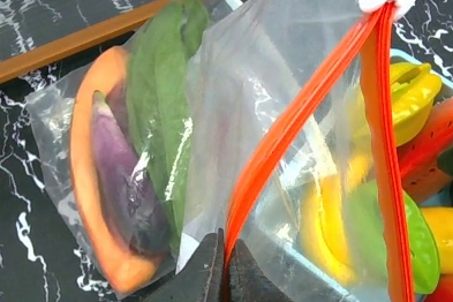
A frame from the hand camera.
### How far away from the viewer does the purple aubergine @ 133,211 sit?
401 mm.

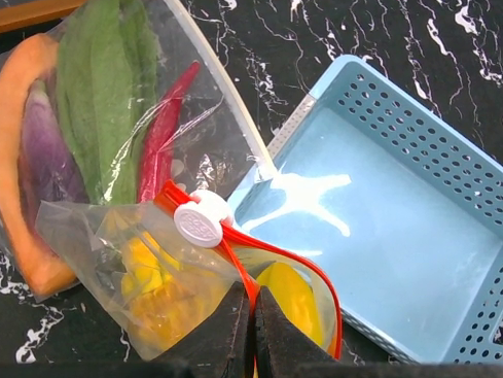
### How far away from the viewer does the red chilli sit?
375 mm.

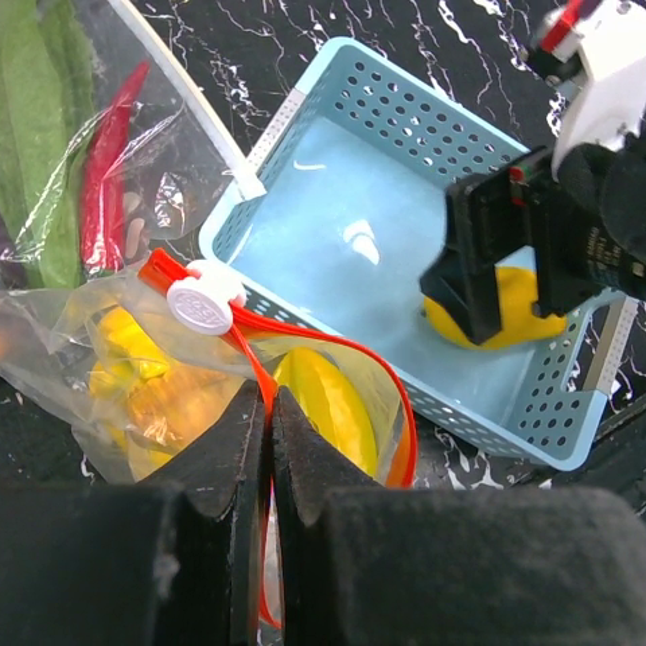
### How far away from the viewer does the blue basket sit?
460 mm.

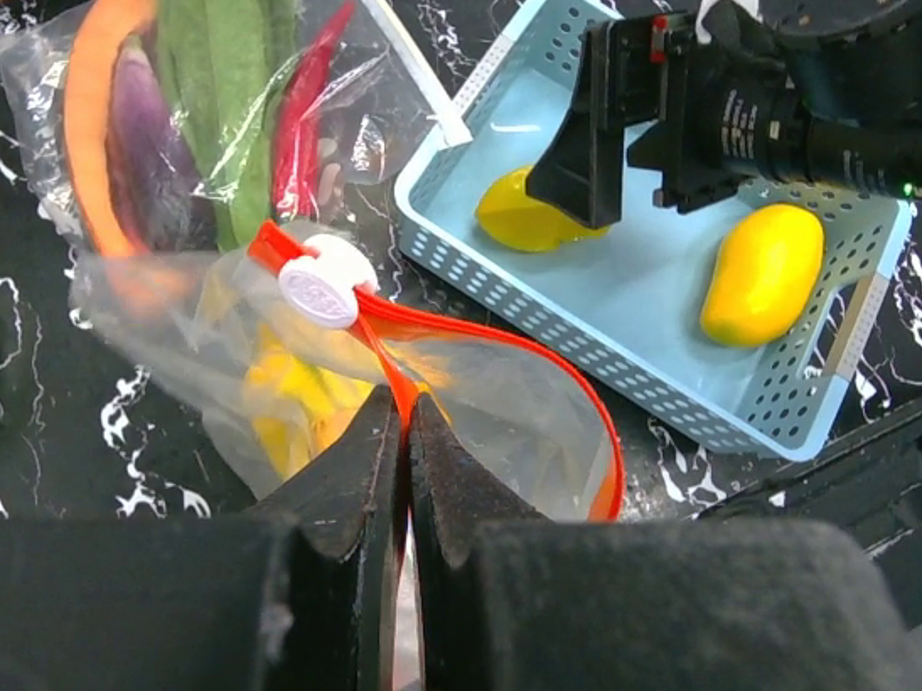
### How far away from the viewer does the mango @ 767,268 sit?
445 mm.

